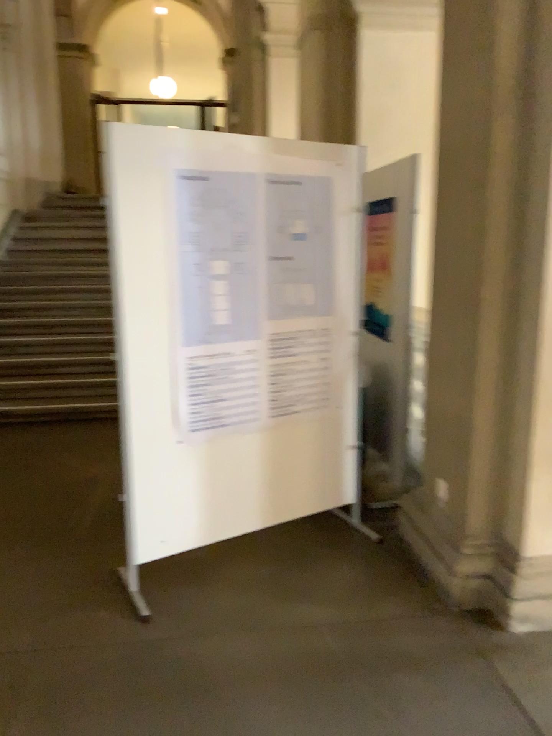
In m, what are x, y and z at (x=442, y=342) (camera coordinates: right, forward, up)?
(0.75, 2.78, 0.11)

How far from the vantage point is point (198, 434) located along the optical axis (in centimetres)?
267

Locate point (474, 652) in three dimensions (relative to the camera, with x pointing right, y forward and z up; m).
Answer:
(0.73, 2.25, -1.06)

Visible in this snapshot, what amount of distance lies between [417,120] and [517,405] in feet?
9.67

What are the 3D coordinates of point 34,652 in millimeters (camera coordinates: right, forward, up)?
(-902, 2264, -1066)

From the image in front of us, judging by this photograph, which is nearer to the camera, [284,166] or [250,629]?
[250,629]

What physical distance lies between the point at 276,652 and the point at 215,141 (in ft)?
6.65

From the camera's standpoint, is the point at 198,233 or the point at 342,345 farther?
the point at 342,345

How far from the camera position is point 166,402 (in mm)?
2586

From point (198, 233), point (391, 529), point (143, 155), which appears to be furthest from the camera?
point (391, 529)

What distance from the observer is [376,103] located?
463 centimetres

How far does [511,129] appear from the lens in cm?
224

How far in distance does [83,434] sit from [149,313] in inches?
110

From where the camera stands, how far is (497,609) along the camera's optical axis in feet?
7.94

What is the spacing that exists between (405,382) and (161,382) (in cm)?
163

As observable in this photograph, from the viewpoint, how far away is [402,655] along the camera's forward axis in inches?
87.8

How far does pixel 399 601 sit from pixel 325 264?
1.53 meters

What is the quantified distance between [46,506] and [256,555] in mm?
1388

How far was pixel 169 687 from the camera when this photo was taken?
2.07 metres

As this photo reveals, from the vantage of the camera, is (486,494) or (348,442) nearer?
(486,494)

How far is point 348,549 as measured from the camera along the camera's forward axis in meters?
3.02

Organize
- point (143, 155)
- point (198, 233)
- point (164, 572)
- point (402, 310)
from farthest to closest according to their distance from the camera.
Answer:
1. point (402, 310)
2. point (164, 572)
3. point (198, 233)
4. point (143, 155)

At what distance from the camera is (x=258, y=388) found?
280 cm
